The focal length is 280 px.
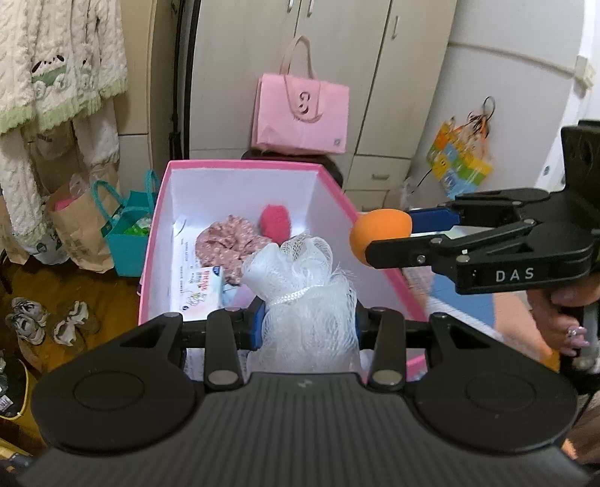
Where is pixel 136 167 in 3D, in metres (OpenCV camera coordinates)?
(-0.703, -0.269, 1.015)

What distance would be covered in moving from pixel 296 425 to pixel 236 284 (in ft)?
0.884

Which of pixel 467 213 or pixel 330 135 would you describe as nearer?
pixel 467 213

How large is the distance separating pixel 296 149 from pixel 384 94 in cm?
47.7

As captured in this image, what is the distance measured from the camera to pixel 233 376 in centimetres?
5.9

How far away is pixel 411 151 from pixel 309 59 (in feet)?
2.241

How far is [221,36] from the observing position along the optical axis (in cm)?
72.2

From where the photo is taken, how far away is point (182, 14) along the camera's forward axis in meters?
0.775

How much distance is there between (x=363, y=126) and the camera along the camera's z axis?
1100 mm

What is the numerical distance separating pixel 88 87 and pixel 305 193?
30.60 inches

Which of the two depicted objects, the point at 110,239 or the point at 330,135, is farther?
the point at 330,135

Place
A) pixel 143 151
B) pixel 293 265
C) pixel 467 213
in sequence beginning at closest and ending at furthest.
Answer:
pixel 293 265
pixel 467 213
pixel 143 151

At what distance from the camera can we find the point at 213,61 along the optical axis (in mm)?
771

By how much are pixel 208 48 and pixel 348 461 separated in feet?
3.273

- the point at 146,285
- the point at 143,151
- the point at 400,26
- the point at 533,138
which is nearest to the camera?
the point at 146,285

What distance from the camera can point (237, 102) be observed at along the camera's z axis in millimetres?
889

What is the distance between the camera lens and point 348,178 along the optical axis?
1250 mm

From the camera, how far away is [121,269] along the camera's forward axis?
0.821 metres

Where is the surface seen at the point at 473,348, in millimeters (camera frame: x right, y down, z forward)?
(53, 37, 70)

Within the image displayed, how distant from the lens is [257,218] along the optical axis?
1.295ft

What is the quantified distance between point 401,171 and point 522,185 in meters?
0.672

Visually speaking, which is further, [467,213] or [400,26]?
[400,26]

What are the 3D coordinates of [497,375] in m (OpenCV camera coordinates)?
(0.048, 0.036, 0.050)
